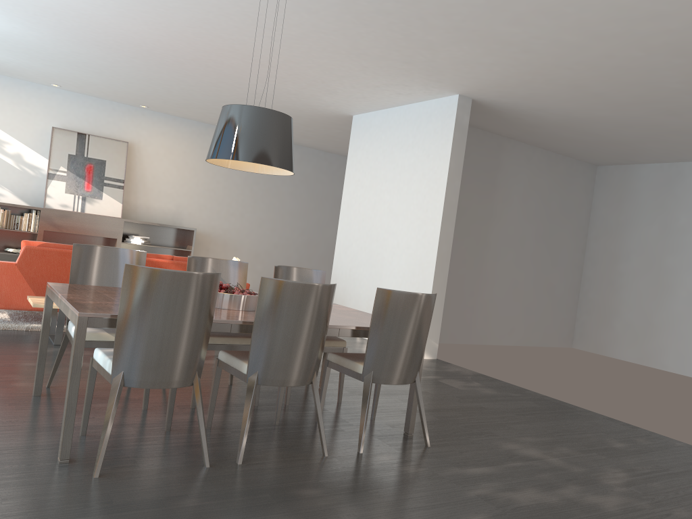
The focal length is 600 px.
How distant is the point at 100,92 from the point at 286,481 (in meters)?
8.57

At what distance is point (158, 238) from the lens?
1082 centimetres

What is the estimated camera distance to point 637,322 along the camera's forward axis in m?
9.38

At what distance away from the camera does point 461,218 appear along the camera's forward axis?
28.4ft

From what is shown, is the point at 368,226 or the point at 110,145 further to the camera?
the point at 110,145

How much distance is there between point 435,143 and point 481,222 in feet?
6.63

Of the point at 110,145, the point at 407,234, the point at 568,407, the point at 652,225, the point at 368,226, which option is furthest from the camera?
the point at 110,145

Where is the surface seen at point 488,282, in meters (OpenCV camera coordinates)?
(2.15, 0.43, 9.06)

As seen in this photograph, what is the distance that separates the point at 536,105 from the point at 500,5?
9.13 ft

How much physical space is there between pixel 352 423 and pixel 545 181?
22.1ft

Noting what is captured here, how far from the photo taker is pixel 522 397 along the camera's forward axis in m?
5.68

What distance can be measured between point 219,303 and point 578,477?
94.0 inches

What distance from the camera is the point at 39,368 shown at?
3.73m

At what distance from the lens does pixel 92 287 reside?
12.5 feet

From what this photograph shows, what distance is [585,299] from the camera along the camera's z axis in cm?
1018

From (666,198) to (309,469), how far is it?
818 cm

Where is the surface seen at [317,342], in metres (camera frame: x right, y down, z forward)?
(-0.16, 0.49, 3.33)

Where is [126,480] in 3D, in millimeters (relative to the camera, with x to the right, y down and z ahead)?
(-995, 1022, 2712)

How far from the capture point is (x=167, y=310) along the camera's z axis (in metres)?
2.80

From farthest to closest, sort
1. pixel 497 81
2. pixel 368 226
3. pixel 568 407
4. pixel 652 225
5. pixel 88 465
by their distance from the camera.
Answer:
pixel 652 225 → pixel 368 226 → pixel 497 81 → pixel 568 407 → pixel 88 465

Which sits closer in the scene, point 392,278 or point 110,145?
point 392,278

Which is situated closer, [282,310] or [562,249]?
[282,310]

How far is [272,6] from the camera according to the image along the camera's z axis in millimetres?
5144
